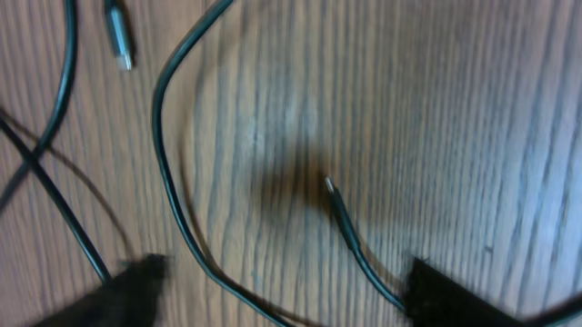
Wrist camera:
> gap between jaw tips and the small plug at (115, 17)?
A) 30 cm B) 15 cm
B)
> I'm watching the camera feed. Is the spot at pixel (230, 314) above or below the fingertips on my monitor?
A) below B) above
A)
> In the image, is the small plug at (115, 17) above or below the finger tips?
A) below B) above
B)
